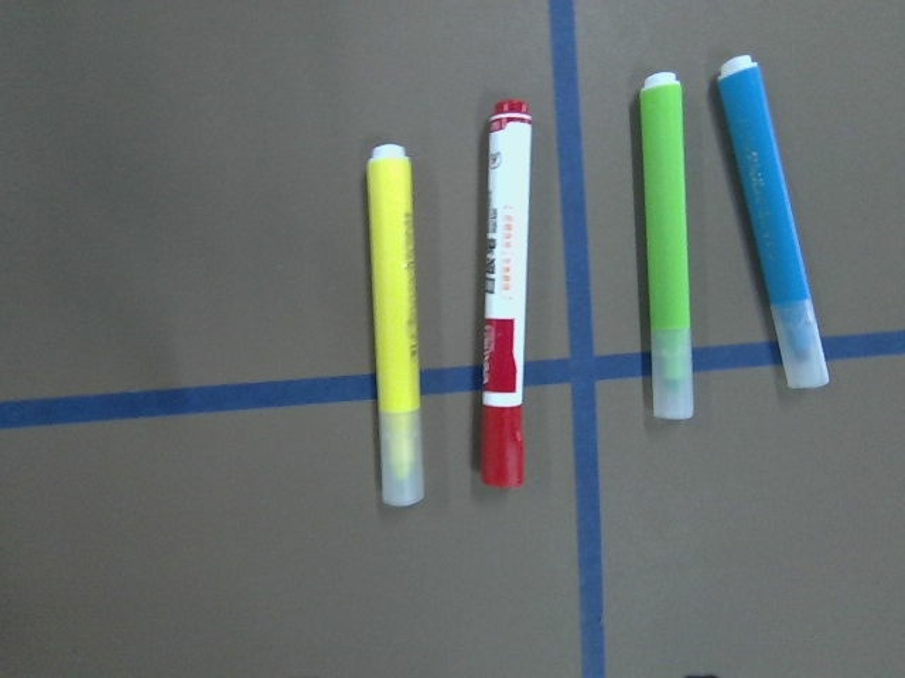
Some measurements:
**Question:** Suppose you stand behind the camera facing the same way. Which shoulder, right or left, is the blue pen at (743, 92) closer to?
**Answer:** right

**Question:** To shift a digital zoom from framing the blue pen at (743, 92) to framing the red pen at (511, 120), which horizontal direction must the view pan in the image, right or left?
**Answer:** left

